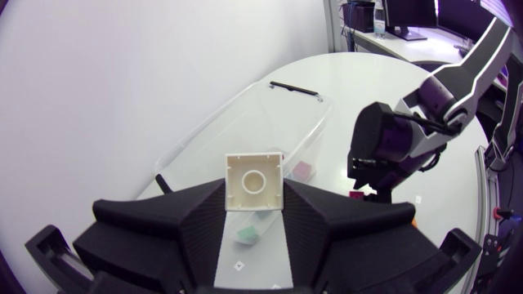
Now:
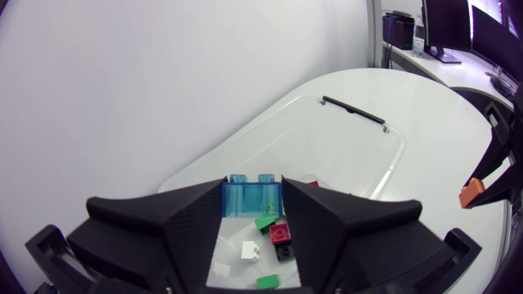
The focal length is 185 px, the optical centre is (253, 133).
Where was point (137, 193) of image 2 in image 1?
[133, 184]
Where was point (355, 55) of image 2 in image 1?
[317, 43]
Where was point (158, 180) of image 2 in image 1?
[150, 171]
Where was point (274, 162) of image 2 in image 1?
[235, 138]
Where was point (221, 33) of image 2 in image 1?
[189, 39]
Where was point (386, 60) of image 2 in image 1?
[352, 43]
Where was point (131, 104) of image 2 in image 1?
[121, 107]
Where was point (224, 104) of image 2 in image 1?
[198, 100]
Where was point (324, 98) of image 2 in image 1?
[271, 83]
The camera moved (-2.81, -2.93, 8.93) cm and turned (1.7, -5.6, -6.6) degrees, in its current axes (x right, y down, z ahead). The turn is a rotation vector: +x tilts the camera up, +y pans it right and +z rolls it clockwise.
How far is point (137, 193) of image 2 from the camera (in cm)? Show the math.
In image 1: (133, 184)
Lens distortion: too large to triangulate
Depth ≈ 40.7 cm
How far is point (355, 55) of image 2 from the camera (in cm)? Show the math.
In image 1: (317, 43)
Lens distortion: too large to triangulate
Depth ≈ 100.3 cm
